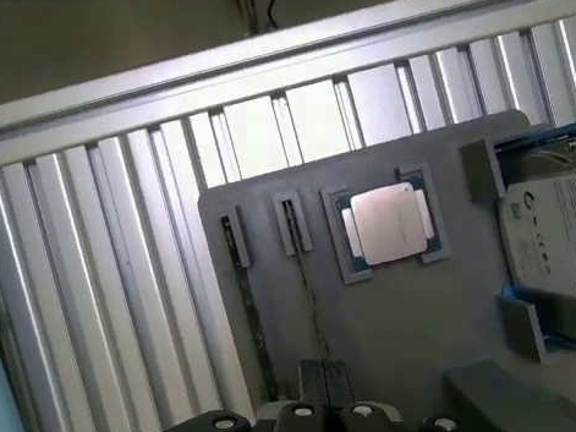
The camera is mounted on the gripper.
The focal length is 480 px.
What's the length of the vector from the spot at (153,191) to the ram at (251,321)? [m]
0.100 m
Camera distance of the CPU at (389,225)? [m]
0.278 m
Need depth of the ram at (251,321) from the camera. [m]
0.290 m
In this picture, how far from the camera is the slatted aluminium table at (103,294)? [m]
0.298 m
How distant is the CPU at (389,225) from the spot at (235,297)? [m]
0.101 m
Looking at this photo, what's the depth of the spot at (510,55)? [m]
0.302 m
distance from camera to the spot at (235,297)? [m]
0.292 m
distance from camera to the spot at (526,4)? [m]
0.303 m
